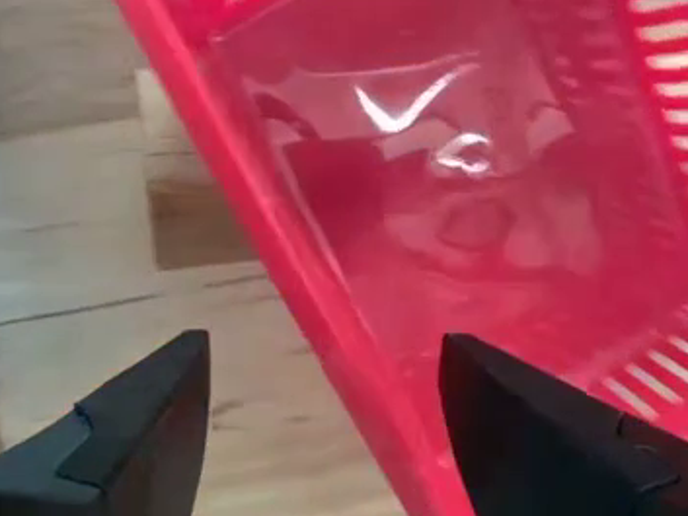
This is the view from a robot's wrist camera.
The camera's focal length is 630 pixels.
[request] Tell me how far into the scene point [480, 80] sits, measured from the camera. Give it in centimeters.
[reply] 15.5cm
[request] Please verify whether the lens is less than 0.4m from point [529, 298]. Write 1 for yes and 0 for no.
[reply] 1
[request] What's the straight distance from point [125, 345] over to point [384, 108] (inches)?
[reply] 3.4in
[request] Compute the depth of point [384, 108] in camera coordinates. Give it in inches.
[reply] 5.9in
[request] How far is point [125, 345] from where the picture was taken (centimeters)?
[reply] 15.7cm
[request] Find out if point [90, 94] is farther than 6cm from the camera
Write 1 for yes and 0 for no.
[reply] 1
